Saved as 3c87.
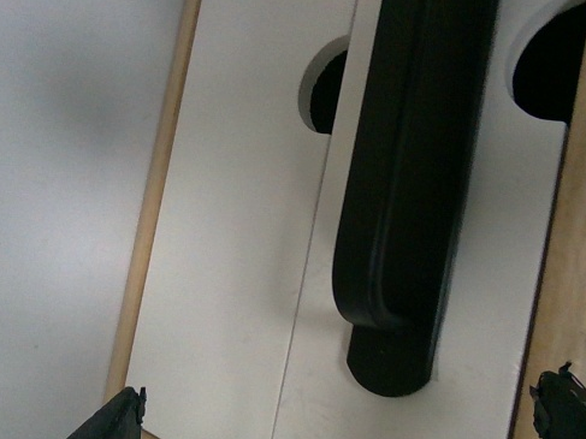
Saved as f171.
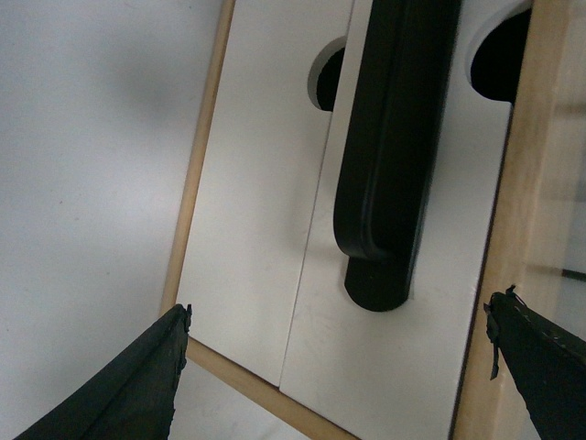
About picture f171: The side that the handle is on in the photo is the right.
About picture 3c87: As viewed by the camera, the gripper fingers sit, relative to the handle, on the left.
